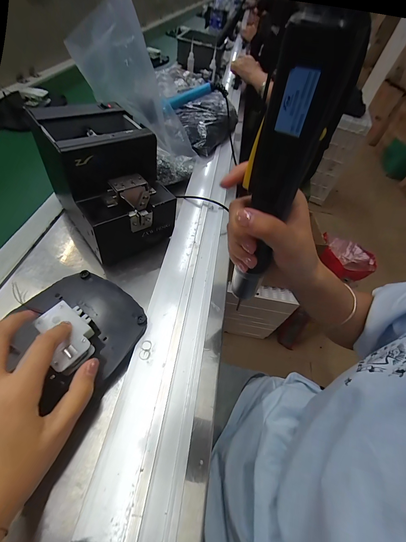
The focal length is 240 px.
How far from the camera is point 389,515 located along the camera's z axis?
0.480ft

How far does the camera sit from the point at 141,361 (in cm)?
25.8

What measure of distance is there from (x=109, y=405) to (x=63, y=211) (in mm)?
318

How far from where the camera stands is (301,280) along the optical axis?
0.827ft

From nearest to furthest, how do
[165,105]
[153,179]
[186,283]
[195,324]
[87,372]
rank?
[87,372] < [195,324] < [186,283] < [153,179] < [165,105]

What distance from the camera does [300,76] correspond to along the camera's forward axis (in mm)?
132

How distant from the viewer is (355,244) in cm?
88.8

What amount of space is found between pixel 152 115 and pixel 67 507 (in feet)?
1.76

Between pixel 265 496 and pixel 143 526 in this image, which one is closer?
pixel 143 526

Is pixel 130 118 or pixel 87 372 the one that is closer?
pixel 87 372

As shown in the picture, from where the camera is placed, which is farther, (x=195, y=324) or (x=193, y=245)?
(x=193, y=245)

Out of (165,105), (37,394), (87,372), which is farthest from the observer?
(165,105)

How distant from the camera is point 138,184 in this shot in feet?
1.06

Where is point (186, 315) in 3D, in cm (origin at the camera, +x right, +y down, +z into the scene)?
(-2.0, 5.5, 29.7)

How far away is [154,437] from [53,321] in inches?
5.92

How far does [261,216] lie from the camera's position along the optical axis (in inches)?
7.66

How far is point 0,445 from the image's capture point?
155 millimetres

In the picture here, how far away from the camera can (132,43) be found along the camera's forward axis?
35.6cm

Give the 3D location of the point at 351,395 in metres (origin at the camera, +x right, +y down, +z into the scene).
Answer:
(0.130, 0.109, 0.209)

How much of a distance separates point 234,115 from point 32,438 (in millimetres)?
739

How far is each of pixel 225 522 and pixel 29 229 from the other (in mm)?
477

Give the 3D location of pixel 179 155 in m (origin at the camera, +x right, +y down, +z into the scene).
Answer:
(-0.050, -0.240, 0.500)

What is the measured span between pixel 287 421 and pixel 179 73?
910 mm
